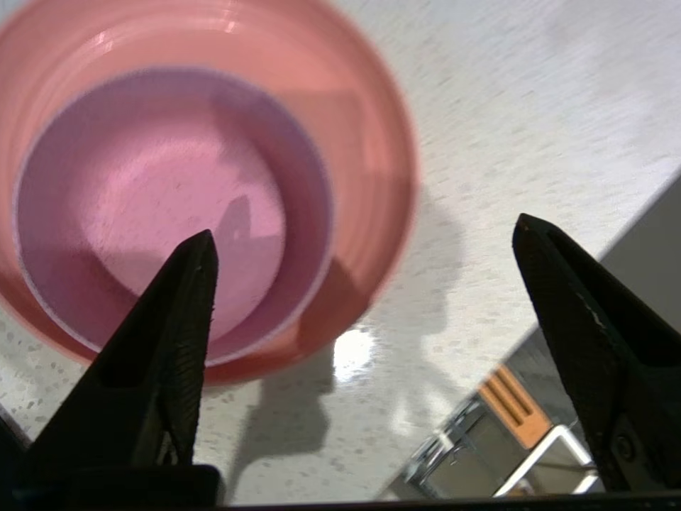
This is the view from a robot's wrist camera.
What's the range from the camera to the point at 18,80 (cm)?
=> 21.2 cm
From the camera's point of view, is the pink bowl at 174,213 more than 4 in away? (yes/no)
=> yes
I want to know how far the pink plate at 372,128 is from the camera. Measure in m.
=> 0.254 m
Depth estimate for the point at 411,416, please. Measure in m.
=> 0.248 m
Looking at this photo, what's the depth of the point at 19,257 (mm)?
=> 166 mm
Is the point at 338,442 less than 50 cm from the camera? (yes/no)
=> yes
